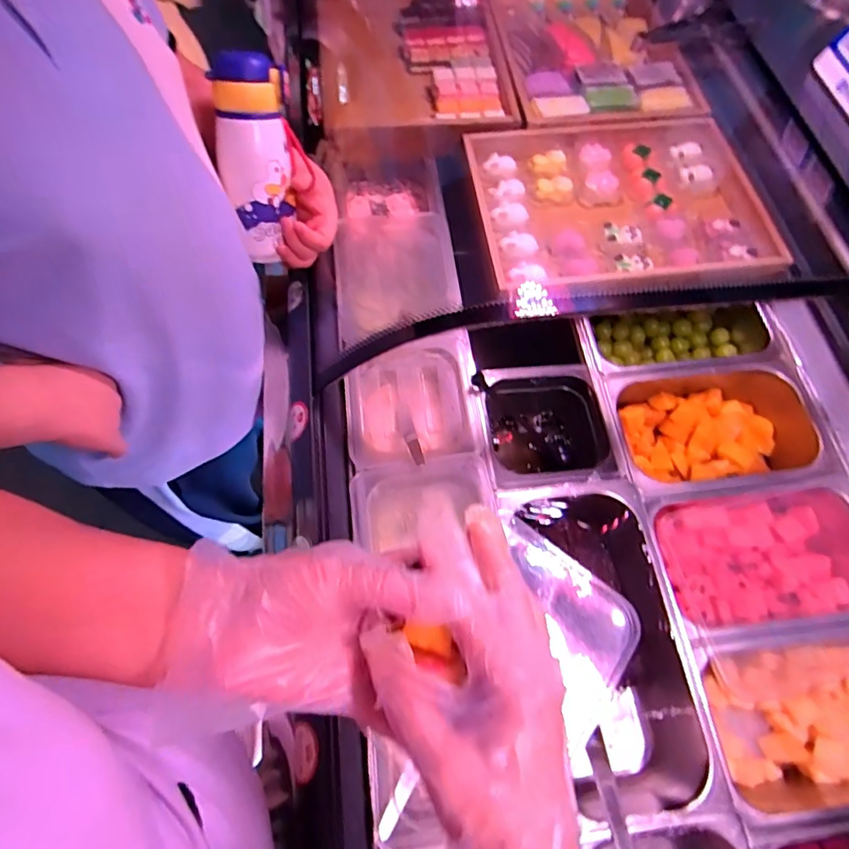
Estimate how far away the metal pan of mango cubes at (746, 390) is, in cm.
67.7
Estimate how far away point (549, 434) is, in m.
0.634
